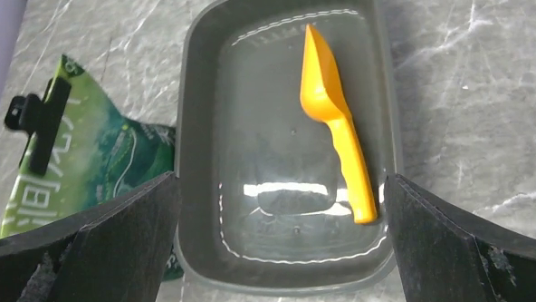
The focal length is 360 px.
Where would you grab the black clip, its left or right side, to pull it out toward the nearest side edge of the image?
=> left
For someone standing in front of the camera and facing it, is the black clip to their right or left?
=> right
